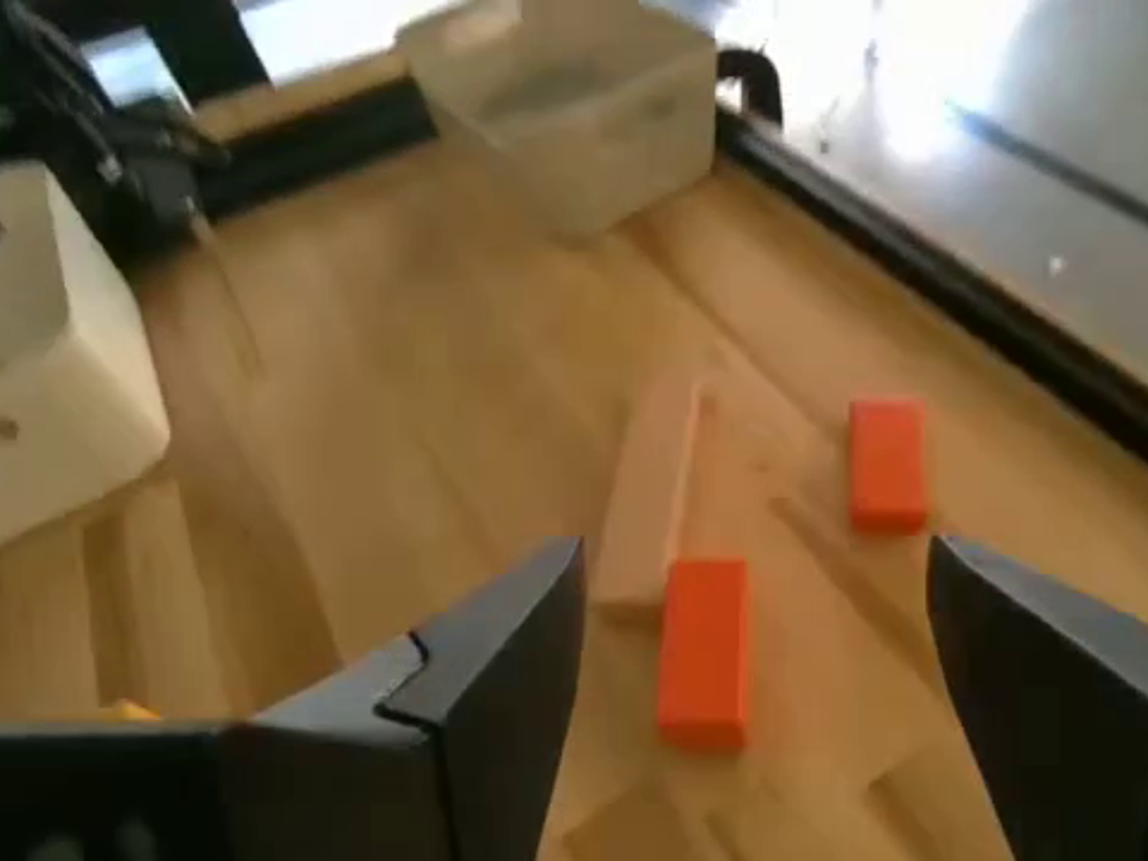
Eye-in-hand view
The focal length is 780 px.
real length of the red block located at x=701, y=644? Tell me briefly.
Roughly 65 millimeters at its longest.

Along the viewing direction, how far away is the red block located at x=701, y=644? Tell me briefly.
Close to 267 millimeters.

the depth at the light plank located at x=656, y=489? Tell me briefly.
It's roughly 330 millimeters from the lens.

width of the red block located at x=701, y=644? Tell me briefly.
Looks like 29 millimeters.

